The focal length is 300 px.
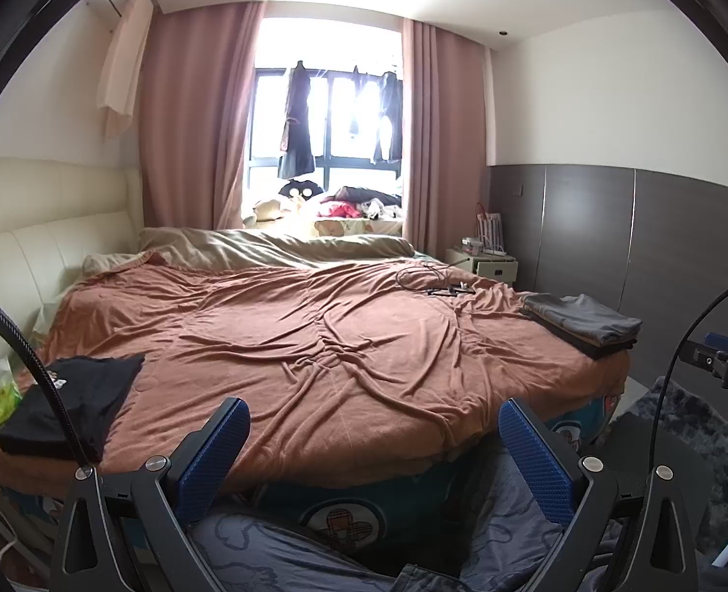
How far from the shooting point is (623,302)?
1.205m

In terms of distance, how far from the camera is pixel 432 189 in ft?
6.695

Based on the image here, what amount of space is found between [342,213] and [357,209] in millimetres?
132

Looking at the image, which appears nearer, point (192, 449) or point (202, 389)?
point (192, 449)

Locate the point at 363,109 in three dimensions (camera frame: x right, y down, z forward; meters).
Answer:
(-0.014, -1.685, 2.318)

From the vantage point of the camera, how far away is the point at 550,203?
168.2cm

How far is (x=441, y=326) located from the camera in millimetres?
772

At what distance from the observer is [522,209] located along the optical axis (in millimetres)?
1939

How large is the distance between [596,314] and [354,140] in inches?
95.26

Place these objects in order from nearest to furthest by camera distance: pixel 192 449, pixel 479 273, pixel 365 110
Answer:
pixel 192 449
pixel 479 273
pixel 365 110

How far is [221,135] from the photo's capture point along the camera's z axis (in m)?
1.551

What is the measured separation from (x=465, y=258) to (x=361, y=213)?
848 millimetres

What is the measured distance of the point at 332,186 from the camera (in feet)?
8.581

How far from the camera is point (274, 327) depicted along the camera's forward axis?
0.773 m

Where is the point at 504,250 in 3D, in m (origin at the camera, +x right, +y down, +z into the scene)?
(1.093, -0.362, 2.143)

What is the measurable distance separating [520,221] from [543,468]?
2.277 m

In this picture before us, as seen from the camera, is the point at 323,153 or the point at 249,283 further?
the point at 323,153

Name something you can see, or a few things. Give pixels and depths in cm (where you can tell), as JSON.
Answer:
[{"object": "folded black garment", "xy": [72, 400]}, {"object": "bed", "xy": [350, 342], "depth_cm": 68.2}]
